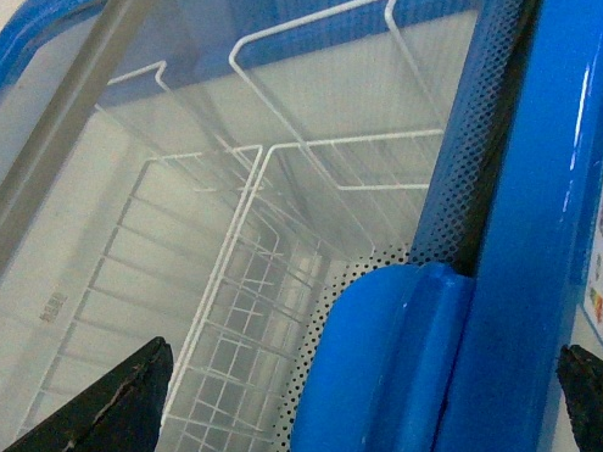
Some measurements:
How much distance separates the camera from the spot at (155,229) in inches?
21.9 in
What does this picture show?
It shows a tilted close-up of white wire racks or baskets against pale surfaces, with smooth blue parts beside them and dark gripper tips at the lower corners.
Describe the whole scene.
The view is tilted and looks into a pale space fitted with white wire racks or baskets. Smooth blue parts run along the right side and across the top, and a rounded blue shape sits near the bottom over a perforated surface. Dark gripper tips show at the lower left and lower right.
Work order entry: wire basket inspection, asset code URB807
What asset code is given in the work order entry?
URB807
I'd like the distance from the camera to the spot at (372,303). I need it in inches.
5.5 in
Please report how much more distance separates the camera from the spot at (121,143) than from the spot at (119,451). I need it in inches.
17.4 in
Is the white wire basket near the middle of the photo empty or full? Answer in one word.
Empty
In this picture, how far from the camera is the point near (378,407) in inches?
4.7 in
